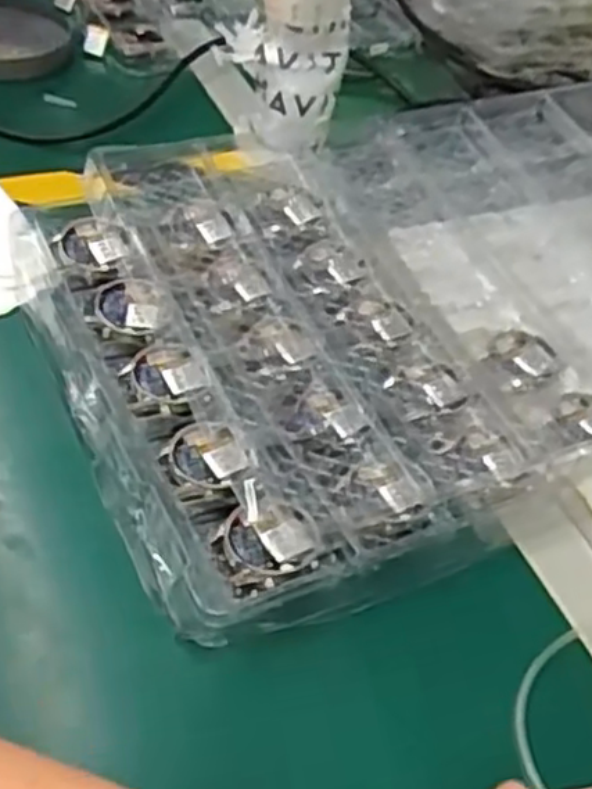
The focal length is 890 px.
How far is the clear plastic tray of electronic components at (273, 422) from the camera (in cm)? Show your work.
Opposite edges: (148, 146), (367, 604)
Actual size ~ 29.2 cm
Apparent size = sqrt((367 - 148)**2 + (604 - 146)**2) = 508 px
Distance = focal length * actual size / apparent size = 890 * 29.2 / 508 = 51.2 cm
